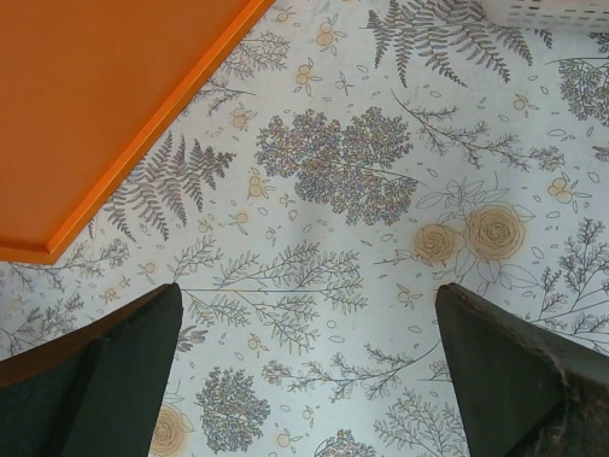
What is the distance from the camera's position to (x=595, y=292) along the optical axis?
0.30 meters

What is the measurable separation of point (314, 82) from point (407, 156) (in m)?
0.10

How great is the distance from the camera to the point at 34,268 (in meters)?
0.41

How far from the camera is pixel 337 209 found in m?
0.35

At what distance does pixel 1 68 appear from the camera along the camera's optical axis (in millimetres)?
268

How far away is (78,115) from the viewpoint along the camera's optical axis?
0.33 metres

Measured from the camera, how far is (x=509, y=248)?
31.8 cm

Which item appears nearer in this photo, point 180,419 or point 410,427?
point 410,427

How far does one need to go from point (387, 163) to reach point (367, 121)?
3.7 cm

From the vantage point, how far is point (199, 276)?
37.3 cm

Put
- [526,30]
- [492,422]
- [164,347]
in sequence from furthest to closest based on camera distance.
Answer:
1. [526,30]
2. [164,347]
3. [492,422]

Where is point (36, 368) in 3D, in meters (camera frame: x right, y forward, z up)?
(-0.046, 0.081, -0.024)

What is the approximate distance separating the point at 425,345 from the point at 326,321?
0.07 metres

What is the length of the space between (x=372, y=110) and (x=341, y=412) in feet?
0.73

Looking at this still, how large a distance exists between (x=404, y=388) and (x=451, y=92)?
8.44 inches

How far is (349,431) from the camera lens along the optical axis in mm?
327

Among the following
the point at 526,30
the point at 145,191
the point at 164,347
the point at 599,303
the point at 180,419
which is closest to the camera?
the point at 164,347

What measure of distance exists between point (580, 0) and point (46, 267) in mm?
439

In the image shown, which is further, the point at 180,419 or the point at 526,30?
the point at 180,419

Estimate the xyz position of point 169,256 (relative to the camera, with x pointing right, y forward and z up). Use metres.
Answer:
(-0.109, 0.382, -0.022)

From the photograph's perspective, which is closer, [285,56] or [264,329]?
[264,329]

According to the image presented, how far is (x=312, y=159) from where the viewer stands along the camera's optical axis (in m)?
0.36

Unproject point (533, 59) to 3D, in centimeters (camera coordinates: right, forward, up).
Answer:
(16.3, 33.1, 12.0)
